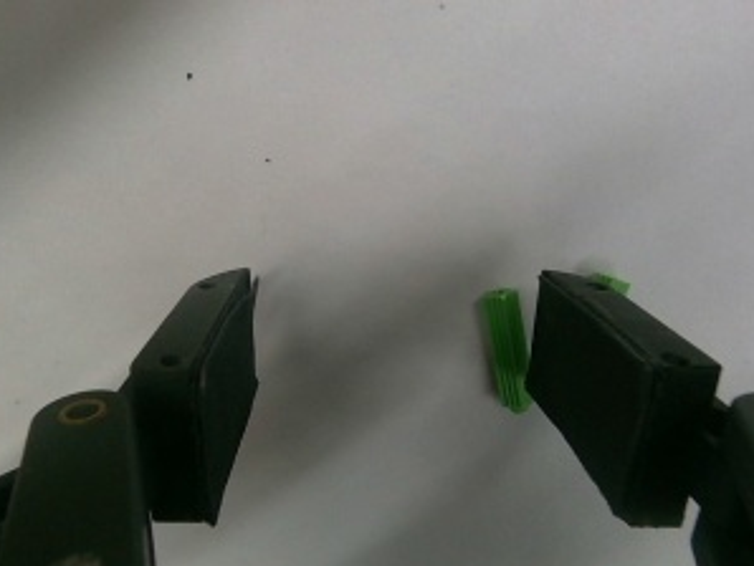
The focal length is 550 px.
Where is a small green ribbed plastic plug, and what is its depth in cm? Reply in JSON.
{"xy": [504, 347], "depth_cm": 11.5}
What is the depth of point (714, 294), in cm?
11.1
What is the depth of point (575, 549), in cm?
12.4
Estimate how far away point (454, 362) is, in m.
0.118
